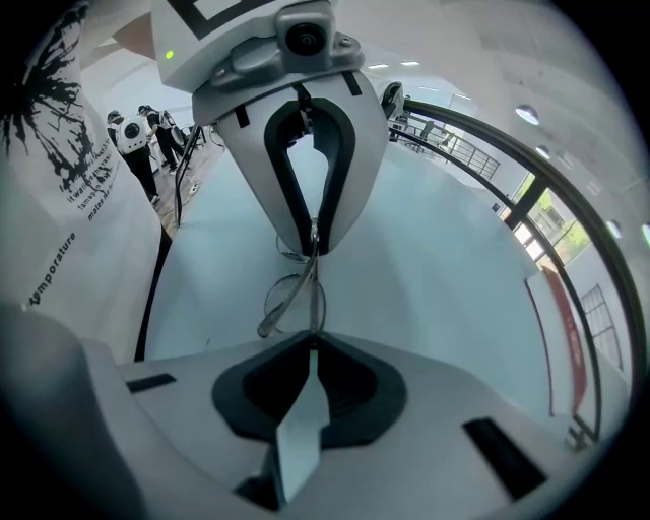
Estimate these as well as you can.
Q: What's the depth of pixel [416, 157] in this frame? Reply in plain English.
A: The estimated depth of pixel [416, 157] from the camera is 19.9 inches.
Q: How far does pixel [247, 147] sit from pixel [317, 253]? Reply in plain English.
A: Between pixel [317, 253] and pixel [247, 147], the distance is 3.0 inches.
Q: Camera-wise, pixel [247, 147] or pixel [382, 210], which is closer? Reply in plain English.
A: From the camera's viewpoint, the closer of pixel [247, 147] and pixel [382, 210] is pixel [247, 147].
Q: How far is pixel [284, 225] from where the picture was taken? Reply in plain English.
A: The estimated depth of pixel [284, 225] from the camera is 3.5 inches.
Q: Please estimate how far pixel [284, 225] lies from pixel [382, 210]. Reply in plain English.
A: In the real scene, pixel [284, 225] and pixel [382, 210] are separated by 7.8 inches, point to point.
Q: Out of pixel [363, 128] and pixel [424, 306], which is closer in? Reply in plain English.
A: Out of pixel [363, 128] and pixel [424, 306], closest to the camera is pixel [363, 128].
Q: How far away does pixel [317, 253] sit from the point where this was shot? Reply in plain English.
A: Along the camera's viewing axis, pixel [317, 253] is 4.0 inches out.
